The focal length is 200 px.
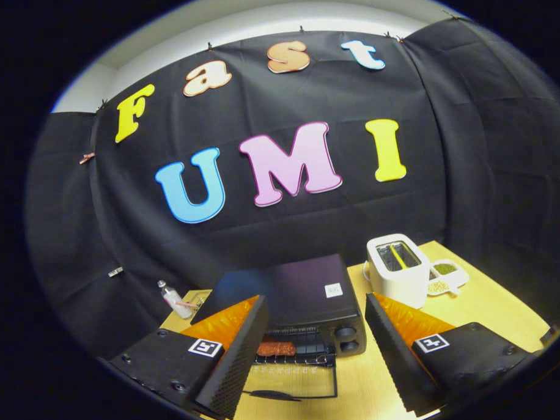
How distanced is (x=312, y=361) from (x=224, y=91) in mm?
1070

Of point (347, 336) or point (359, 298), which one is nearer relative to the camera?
point (347, 336)

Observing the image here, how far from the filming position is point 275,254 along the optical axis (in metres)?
0.828

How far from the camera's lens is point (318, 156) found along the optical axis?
745mm

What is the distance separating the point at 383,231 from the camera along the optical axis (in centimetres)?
79.4

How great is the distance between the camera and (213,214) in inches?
31.80

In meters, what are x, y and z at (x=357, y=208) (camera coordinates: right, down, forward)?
(0.315, -0.007, 0.778)

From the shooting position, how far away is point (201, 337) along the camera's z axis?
0.264 feet

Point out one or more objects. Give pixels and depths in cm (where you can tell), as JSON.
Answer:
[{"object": "food", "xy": [276, 348], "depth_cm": 32.3}, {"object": "white pop-up toaster", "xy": [399, 270], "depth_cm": 35.0}, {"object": "small clear bottle", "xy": [174, 299]}, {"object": "toaster oven", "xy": [295, 301], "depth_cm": 32.6}, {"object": "table", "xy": [485, 313]}, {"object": "wire rack", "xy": [301, 350]}]

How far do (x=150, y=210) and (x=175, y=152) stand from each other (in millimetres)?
327

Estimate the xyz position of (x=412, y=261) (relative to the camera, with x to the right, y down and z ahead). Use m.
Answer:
(0.309, 0.140, 0.384)

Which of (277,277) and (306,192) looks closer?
(277,277)

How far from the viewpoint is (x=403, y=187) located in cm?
75.5

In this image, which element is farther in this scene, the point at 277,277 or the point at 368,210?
the point at 368,210

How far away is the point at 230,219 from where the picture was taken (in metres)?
0.809

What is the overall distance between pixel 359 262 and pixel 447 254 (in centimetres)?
40.0

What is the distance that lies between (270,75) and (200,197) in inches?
26.29

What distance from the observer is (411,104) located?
2.204 ft
